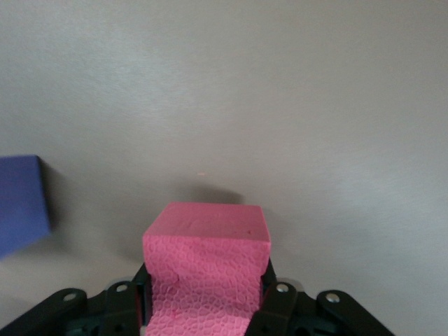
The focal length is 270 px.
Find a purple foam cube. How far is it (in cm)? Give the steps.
Pixel: (21, 203)
Endpoints: (26, 155), (26, 246)
Apparent size = 246 − 155 = 91 px
Physical size ≈ 6.2 cm
Distance = focal length × physical size ÷ apparent size = 270 × 6.2 ÷ 91 = 18.4 cm
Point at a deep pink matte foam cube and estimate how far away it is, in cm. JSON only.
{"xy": [207, 270], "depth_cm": 12.3}
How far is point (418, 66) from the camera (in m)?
0.189
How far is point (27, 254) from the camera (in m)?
0.204
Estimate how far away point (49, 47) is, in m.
0.188
